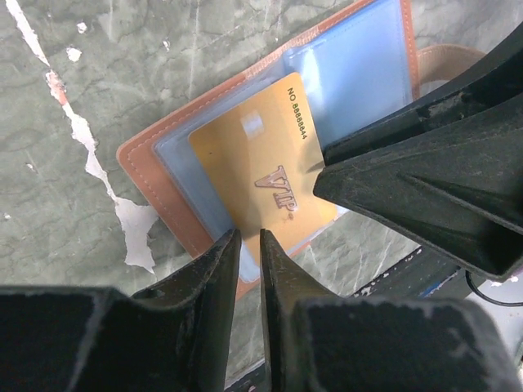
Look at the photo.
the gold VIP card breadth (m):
0.05
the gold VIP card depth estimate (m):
0.14
